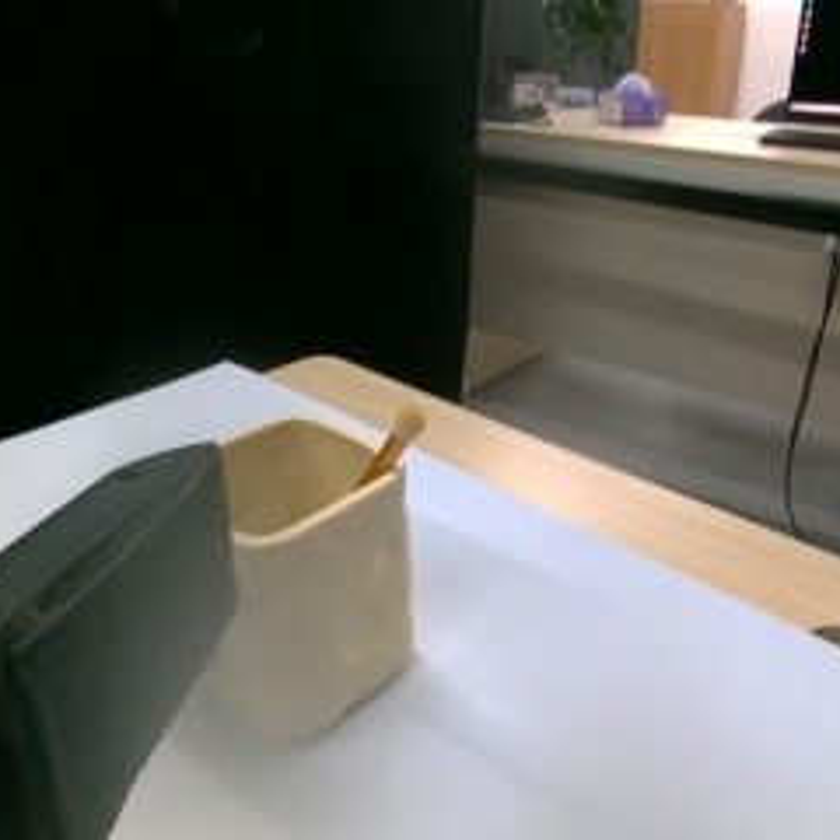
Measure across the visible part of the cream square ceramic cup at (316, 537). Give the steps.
Physical size ≈ 13.2 cm
Opposite edges: (305, 733), (323, 426)
Size in pixels = √((323 - 305)² + (733 - 426)²) = 308 px
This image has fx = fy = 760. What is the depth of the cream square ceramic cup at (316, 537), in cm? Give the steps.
Distance from the camera = focal length · physical size / size in pixels = 760 · 13.2 / 308 = 32.6 cm
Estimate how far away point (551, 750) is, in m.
0.323
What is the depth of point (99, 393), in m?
0.969
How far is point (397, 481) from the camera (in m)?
0.310
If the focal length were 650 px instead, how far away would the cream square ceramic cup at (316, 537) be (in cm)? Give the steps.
Distance from the camera = focal length · physical size / size in pixels = 650 · 13.2 / 308 = 27.9 cm
